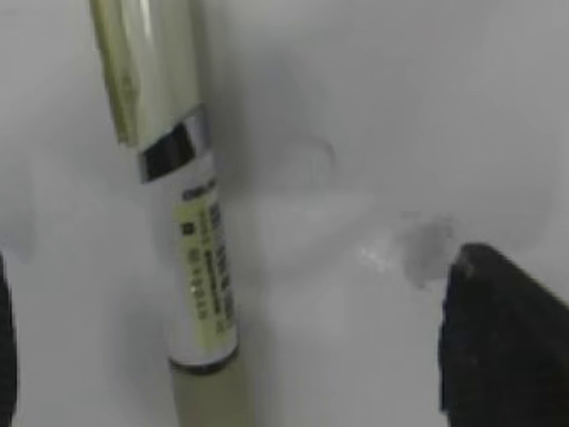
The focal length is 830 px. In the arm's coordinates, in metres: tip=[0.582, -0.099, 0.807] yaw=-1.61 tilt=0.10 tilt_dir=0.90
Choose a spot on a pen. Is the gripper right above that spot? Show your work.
Pen: at (164, 183)
Where the gripper would land: (225, 245)
Gap right in the image ~ -0.009 m
Gap up in the image ~ 0.011 m
Image right, in the arm's axes = (cos(yaw), sin(yaw)) = (cos(-1.61), sin(-1.61)) = (-0.039, -0.999)
Image up, in the arm's axes = (-sin(yaw), cos(yaw)) = (0.999, -0.039)
Move = gap right * image right + gap up * image up = -0.009 * (-0.039, -0.999) + 0.011 * (0.999, -0.039) = (0.011, 0.009) m
New position = tip + move = (0.582, -0.099) + (0.011, 0.009) = (0.593, -0.090) m
Length of the move = sqrt(0.011**2 + 0.009**2) = 0.014 m
Lined up (within 0.02 m)? 0.014 < 0.02, so yes
